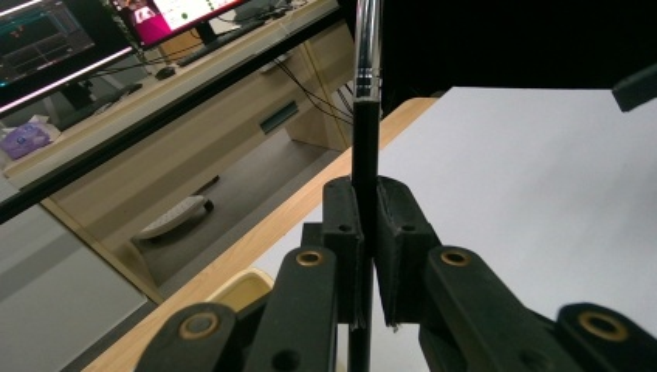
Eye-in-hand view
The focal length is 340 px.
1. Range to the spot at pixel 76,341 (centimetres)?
about 124.4 cm
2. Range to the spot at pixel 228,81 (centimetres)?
about 105.2 cm
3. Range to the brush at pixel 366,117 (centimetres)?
about 9.1 cm
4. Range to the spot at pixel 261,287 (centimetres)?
about 24.4 cm
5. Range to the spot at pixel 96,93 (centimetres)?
about 167.6 cm
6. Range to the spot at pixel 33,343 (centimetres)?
about 116.1 cm
